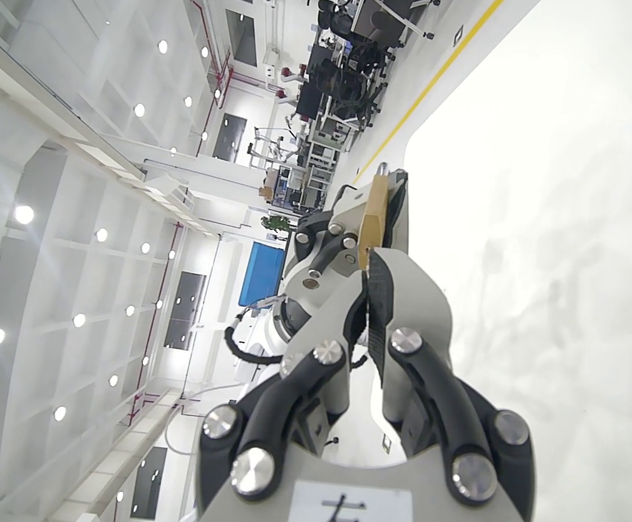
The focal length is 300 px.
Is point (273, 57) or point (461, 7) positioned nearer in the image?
point (461, 7)

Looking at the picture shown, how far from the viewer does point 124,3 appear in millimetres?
3466

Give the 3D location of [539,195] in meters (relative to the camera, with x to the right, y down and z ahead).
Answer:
(0.215, -0.064, 0.264)

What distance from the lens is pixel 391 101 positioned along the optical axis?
344.6 cm

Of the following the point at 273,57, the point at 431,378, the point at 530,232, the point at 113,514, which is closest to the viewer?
the point at 431,378

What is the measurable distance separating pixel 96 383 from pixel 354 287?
235.28 inches

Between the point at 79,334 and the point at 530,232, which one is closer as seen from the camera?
the point at 530,232

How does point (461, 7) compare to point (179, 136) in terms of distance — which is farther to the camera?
point (179, 136)

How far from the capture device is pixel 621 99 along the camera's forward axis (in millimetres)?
195

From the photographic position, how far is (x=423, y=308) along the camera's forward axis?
9.5cm

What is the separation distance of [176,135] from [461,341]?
6253 mm

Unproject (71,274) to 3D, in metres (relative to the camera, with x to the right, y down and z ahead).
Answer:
(-3.073, 0.169, 3.967)

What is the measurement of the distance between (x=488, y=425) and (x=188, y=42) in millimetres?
6564

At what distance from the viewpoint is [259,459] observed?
6.0cm

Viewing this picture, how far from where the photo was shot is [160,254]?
19.978 ft

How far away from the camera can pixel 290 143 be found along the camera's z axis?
6080 millimetres

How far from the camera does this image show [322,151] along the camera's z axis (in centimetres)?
565.5

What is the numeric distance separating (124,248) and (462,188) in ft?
18.461

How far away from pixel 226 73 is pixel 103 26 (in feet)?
10.347

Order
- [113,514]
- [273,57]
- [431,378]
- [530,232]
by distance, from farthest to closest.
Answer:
[273,57], [113,514], [530,232], [431,378]

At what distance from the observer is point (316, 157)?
559.3cm

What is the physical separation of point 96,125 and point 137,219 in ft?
6.327

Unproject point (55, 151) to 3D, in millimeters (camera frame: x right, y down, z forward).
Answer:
(-2811, -1177, 3376)
